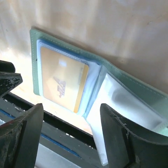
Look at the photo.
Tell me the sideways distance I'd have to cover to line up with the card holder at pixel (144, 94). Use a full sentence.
For the fingers to line up with the card holder at pixel (144, 94), the hand should shift 0.066 m to the right.
